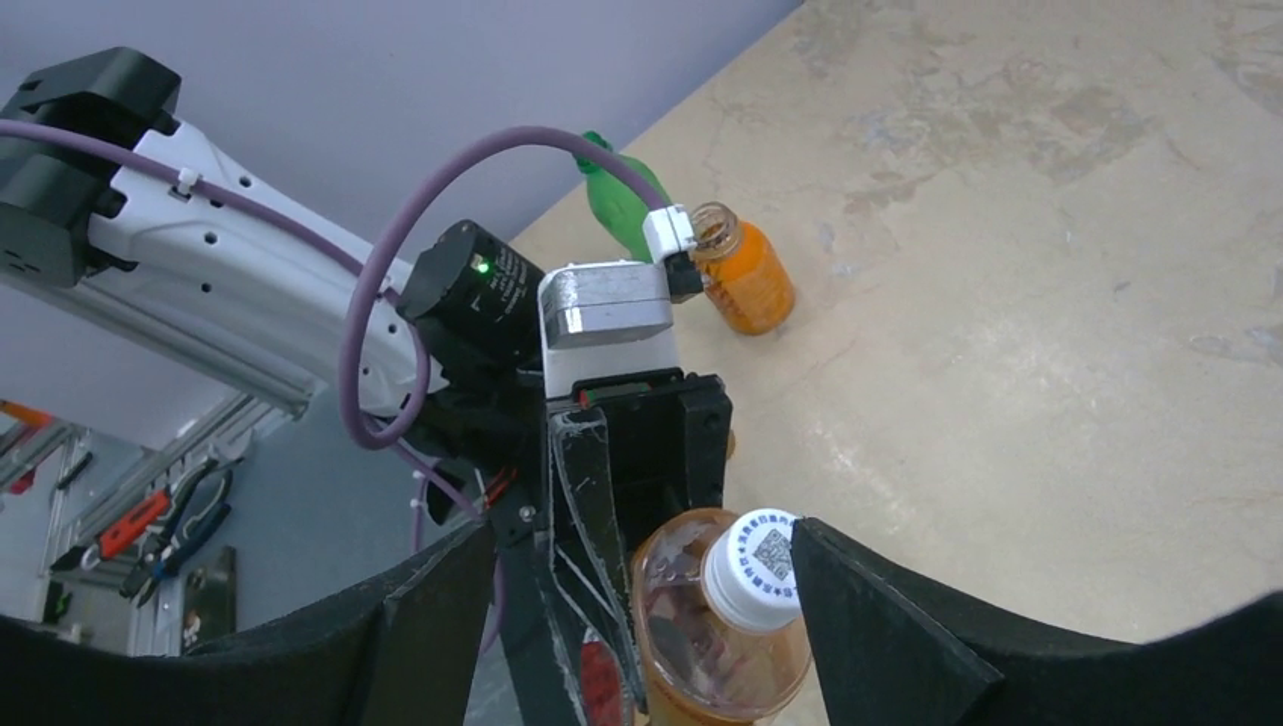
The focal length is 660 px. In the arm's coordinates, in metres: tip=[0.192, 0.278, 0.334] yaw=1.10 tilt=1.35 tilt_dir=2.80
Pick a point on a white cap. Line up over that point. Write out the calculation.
White cap: at (751, 581)
Where the gripper would land: (718, 581)
Error right in the image: about 0.010 m
Error up in the image: about -0.003 m
Image right, in the arm's axes = (cos(yaw), sin(yaw)) = (cos(1.10), sin(1.10)) = (0.454, 0.891)
Image up, in the arm's axes = (-sin(yaw), cos(yaw)) = (-0.891, 0.454)
Move = error right * image right + error up * image up = 0.010 * (0.454, 0.891) + (-0.003) * (-0.891, 0.454) = (0.007, 0.008) m
New position = tip + move = (0.192, 0.278) + (0.007, 0.008) = (0.199, 0.286) m
Distance to move = sqrt(0.007^2 + 0.008^2) = 0.011 m
Already lined up (within 0.02 m)? 0.011 < 0.02, so yes
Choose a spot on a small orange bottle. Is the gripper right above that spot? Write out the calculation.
Small orange bottle: at (746, 279)
Where the gripper would land: (718, 581)
Error right in the image: about -0.039 m, after correcting for the viewing angle (in raw pixels, the point is right of the landing spot)
Error up in the image: about 0.274 m
Image right, in the arm's axes = (cos(yaw), sin(yaw)) = (cos(1.10), sin(1.10)) = (0.454, 0.891)
Image up, in the arm's axes = (-sin(yaw), cos(yaw)) = (-0.891, 0.454)
Move = error right * image right + error up * image up = -0.039 * (0.454, 0.891) + 0.274 * (-0.891, 0.454) = (-0.262, 0.090) m
New position = tip + move = (0.192, 0.278) + (-0.262, 0.090) = (-0.070, 0.368) m
Distance to move = sqrt((-0.262)^2 + 0.090^2) = 0.277 m
Lined up (within 0.02 m)? 0.277 >= 0.02, so no
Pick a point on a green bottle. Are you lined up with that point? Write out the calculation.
Green bottle: at (621, 210)
Where the gripper would land: (718, 581)
Error right in the image: about -0.130 m
Error up in the image: about 0.361 m
Image right, in the arm's axes = (cos(yaw), sin(yaw)) = (cos(1.10), sin(1.10)) = (0.454, 0.891)
Image up, in the arm's axes = (-sin(yaw), cos(yaw)) = (-0.891, 0.454)
Move = error right * image right + error up * image up = -0.130 * (0.454, 0.891) + 0.361 * (-0.891, 0.454) = (-0.381, 0.048) m
New position = tip + move = (0.192, 0.278) + (-0.381, 0.048) = (-0.189, 0.326) m
Distance to move = sqrt((-0.381)^2 + 0.048^2) = 0.384 m
Lined up (within 0.02 m)? 0.384 >= 0.02, so no
